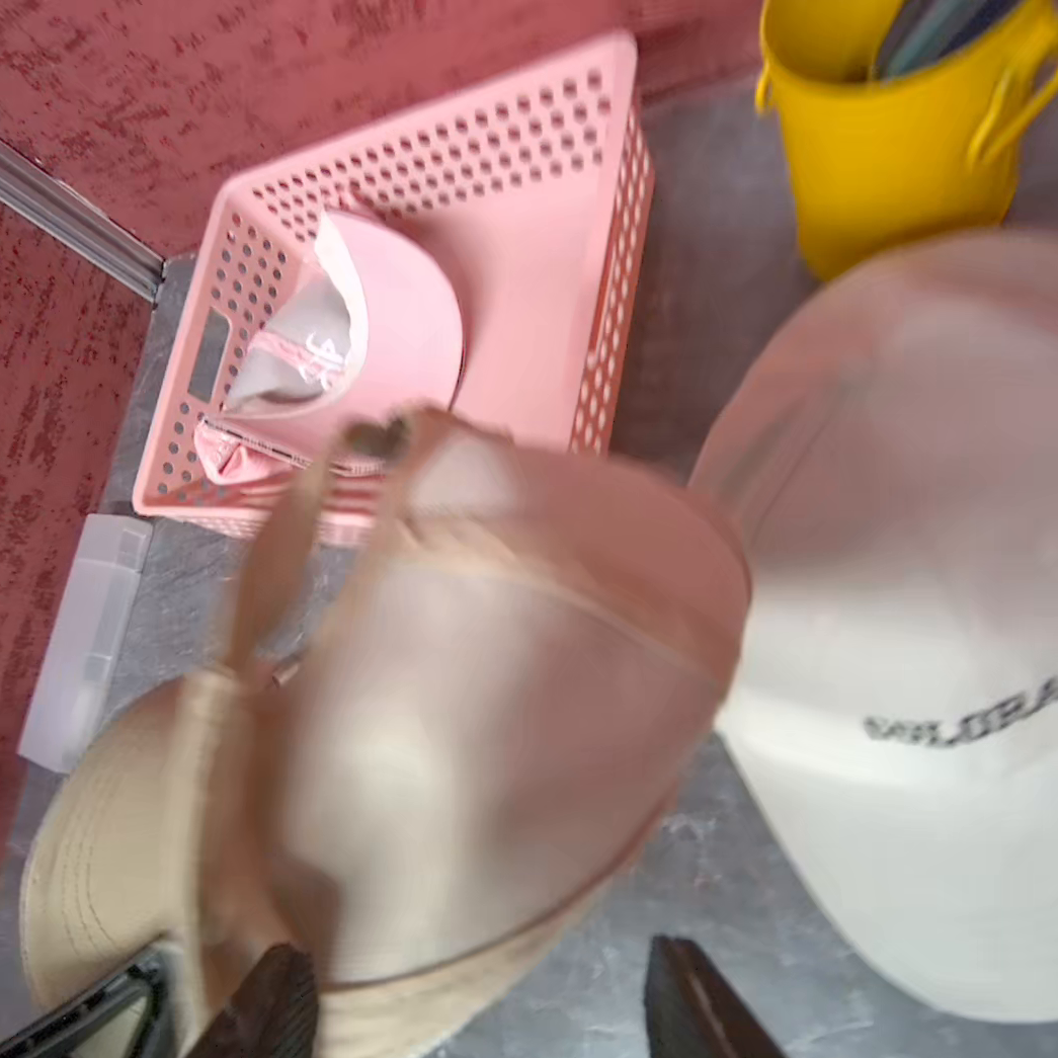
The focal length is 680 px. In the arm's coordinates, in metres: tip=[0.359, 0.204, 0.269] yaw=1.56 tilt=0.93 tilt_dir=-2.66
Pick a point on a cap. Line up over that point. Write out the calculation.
Cap: at (1033, 748)
Where the gripper would land: (782, 886)
Gap right in the picture ≈ 0.094 m
Gap up in the picture ≈ 0.048 m
Picture right, in the arm's axes = (cos(yaw), sin(yaw)) = (cos(1.56), sin(1.56)) = (0.011, 1.000)
Picture up, in the arm's axes = (-sin(yaw), cos(yaw)) = (-1.000, 0.011)
Move = gap right × picture right + gap up × picture up = 0.094 × (0.011, 1.000) + 0.048 × (-1.000, 0.011) = (-0.047, 0.095) m
New position = tip + move = (0.359, 0.204) + (-0.047, 0.095) = (0.312, 0.299) m
Length of the move = √((-0.047)² + 0.095²) = 0.106 m
Already lined up (within 0.02 m)? 0.106 ≥ 0.02, so no
